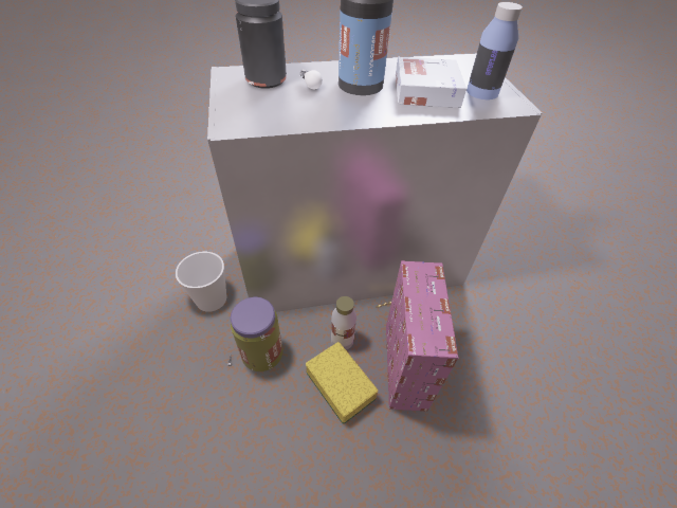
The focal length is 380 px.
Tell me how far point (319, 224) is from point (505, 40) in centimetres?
36.0

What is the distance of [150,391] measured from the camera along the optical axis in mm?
668

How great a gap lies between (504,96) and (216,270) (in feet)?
1.962

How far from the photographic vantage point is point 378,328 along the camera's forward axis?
763 mm

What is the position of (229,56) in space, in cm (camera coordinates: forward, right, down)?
(158.6, -45.3, -81.6)

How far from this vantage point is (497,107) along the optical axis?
550 millimetres

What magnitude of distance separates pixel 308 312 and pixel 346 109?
412 mm

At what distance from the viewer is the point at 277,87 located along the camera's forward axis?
22.49 inches

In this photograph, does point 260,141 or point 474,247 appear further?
point 474,247

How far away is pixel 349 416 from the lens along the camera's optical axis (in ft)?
2.065

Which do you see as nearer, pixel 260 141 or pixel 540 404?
pixel 260 141

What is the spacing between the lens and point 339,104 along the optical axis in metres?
0.543

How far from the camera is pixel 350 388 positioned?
64.1 centimetres

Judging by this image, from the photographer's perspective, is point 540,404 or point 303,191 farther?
point 540,404

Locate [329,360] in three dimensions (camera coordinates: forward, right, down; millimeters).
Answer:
(673, -16, 187)

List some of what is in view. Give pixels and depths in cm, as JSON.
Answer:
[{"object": "sponge", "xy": [341, 382], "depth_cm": 64.7}, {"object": "cup", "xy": [202, 274], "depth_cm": 78.4}, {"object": "jar", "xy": [261, 41], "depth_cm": 51.4}, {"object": "box", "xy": [430, 83], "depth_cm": 53.1}]

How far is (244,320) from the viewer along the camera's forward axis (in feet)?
2.003

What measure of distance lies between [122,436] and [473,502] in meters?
0.558
